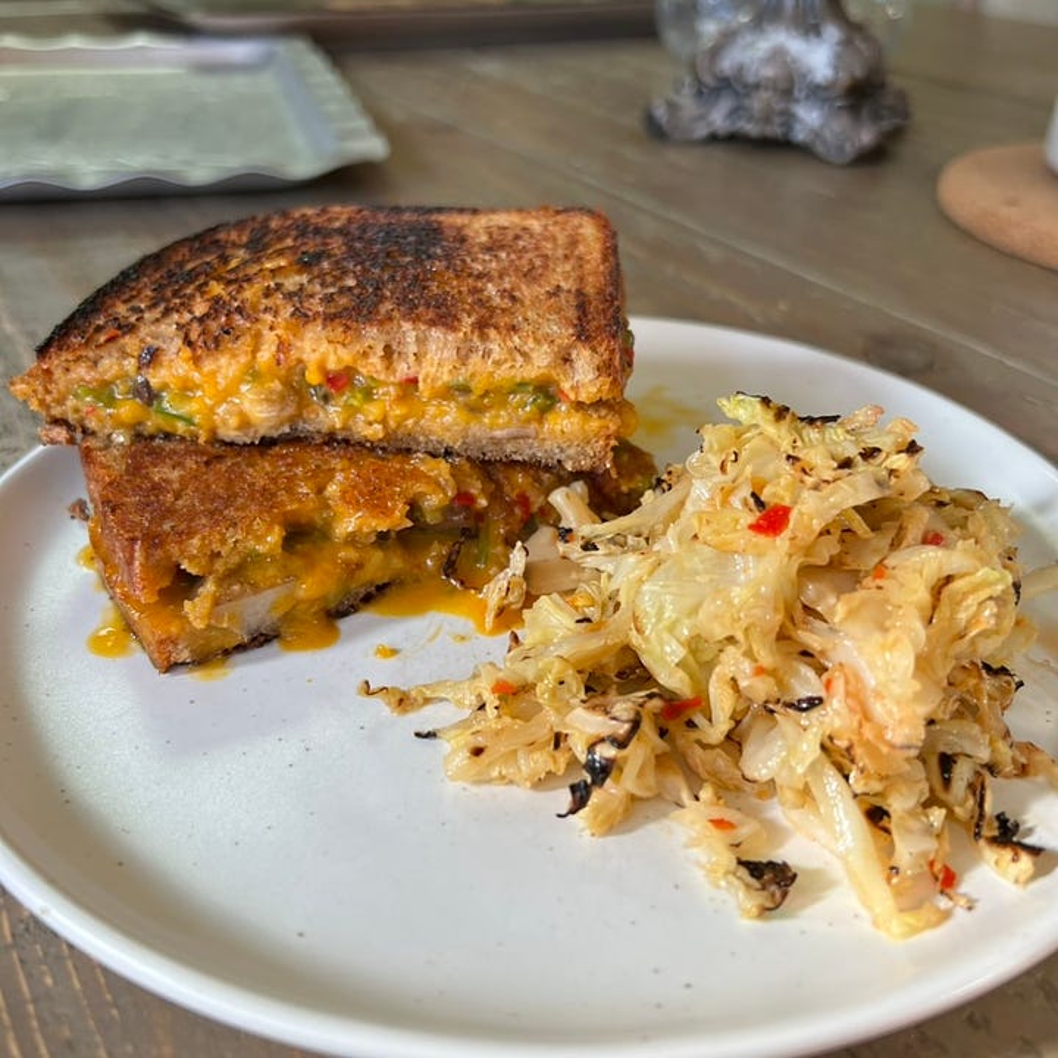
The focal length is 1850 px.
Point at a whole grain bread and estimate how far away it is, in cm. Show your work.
Pixel: (354, 329)
Opposite edges: (37, 351), (623, 316)
Apparent span = √((623 - 37)² + (351 - 316)²) = 587 px
True span ≈ 11.5 cm
Distance = focal length · true span / apparent span = 1850 · 11.5 / 587 = 36.2 cm
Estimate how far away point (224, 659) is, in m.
0.337
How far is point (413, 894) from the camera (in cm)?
28.4
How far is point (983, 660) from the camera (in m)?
0.304
